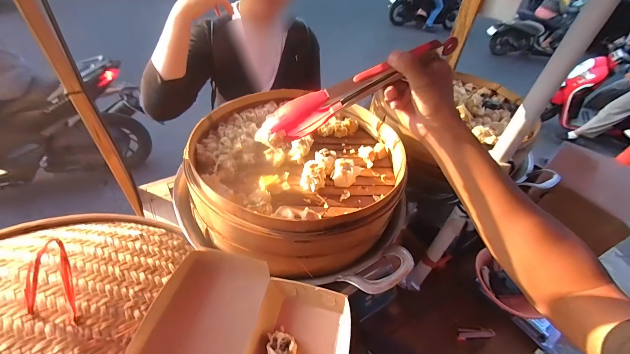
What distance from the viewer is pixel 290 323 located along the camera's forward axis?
357 millimetres

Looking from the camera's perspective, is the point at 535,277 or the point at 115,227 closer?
the point at 535,277

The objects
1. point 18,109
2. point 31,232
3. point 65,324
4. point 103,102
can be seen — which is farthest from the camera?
point 103,102

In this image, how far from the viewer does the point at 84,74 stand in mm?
1761

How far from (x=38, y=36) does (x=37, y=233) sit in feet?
0.899

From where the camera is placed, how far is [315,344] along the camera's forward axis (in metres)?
0.343

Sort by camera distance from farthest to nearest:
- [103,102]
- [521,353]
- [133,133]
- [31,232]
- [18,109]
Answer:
[133,133], [103,102], [18,109], [521,353], [31,232]

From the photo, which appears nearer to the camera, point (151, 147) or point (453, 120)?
point (453, 120)

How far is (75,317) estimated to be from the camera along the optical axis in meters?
0.311

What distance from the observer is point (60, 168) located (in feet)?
6.380

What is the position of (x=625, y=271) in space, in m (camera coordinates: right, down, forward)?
(2.027, 0.616, 1.811)

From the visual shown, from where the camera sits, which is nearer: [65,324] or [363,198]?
[65,324]

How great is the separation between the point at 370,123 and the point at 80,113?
0.525 m

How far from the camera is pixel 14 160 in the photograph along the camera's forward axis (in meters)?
1.737

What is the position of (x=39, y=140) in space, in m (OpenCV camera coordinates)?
(-1.756, -0.231, 1.770)

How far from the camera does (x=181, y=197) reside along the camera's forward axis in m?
0.506

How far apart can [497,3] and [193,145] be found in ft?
3.159

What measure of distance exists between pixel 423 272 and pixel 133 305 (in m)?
0.579

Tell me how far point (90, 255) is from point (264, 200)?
9.81 inches

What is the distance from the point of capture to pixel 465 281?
696 mm

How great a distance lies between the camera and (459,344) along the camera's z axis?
0.611 meters

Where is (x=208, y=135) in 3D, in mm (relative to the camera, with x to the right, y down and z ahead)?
(-206, -80, 539)

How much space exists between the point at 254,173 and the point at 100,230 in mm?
255
